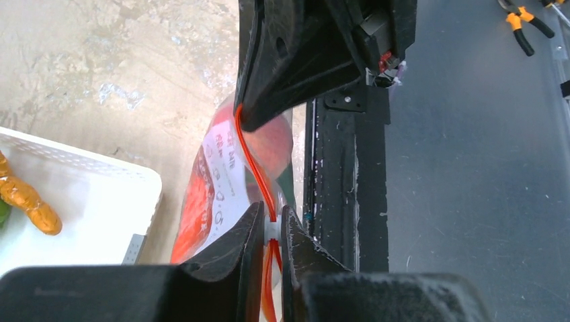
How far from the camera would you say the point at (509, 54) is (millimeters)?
575 millimeters
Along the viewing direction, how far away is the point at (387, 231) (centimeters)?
42.2 centimeters
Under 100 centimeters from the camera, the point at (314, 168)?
yes
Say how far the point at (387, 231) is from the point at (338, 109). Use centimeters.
19.8 centimeters
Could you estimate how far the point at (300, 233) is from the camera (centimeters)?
10.2 centimeters
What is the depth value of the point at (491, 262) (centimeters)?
44.7 centimeters
